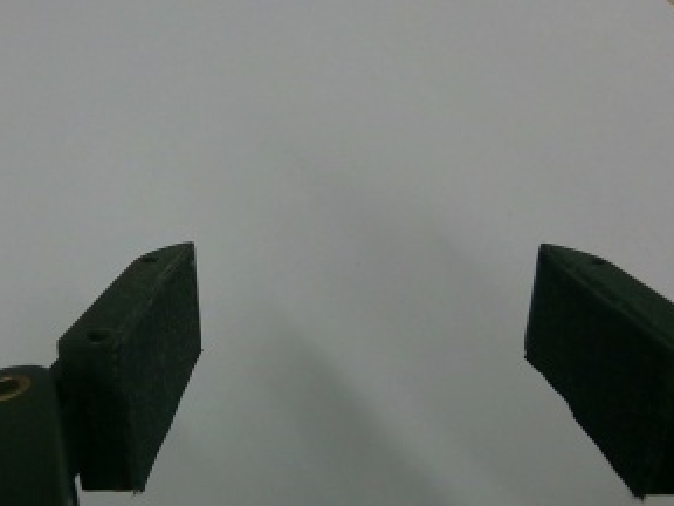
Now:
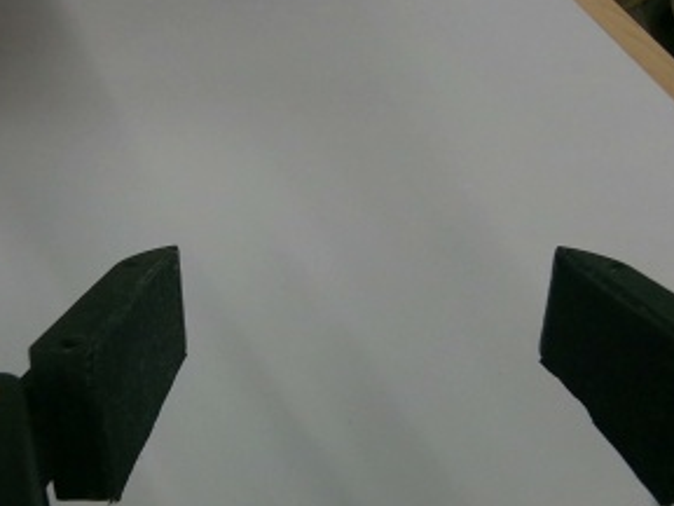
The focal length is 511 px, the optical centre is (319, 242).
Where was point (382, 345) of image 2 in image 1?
[388, 192]
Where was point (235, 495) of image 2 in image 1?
[250, 341]
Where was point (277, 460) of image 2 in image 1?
[292, 305]
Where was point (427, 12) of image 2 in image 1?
out of view
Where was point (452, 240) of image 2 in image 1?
[443, 97]
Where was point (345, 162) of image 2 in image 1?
[320, 32]
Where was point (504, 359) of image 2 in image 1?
[517, 201]
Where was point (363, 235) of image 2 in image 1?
[350, 95]
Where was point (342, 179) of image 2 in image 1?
[320, 46]
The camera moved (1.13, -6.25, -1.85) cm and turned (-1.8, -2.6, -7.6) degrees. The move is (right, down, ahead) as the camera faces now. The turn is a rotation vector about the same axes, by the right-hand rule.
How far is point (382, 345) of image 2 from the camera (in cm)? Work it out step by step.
In image 1: (388, 192)
Lens distortion: small
Without the rotation = (388, 192) rotated by (1.8, 2.6, 7.6) degrees = (419, 187)
Parallax in y = 187 - 345 = -158 px
Pixels from centre = 187 - 242 = -55 px
Depth = (focal length * move down - pixels from centre * move ahead) / parallax = (511 * (-6.25) - (-55) * (-1.85)) / (-158) = (-3193.75 - 101.75) / (-158) = -3295.5 / (-158) = 20.9 cm
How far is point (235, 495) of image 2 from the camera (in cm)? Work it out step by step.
In image 1: (250, 341)
Lens distortion: small
Without the rotation = (250, 341) rotated by (1.8, 2.6, 7.6) degrees = (262, 316)
Parallax in y = 316 - 495 = -179 px
Pixels from centre = 316 - 242 = 74 px
Depth = (focal length * move down - pixels from centre * move ahead) / parallax = (511 * (-6.25) - 74 * (-1.85)) / (-179) = (-3193.75 - (-136.9)) / (-179) = -3056.85 / (-179) = 17.1 cm
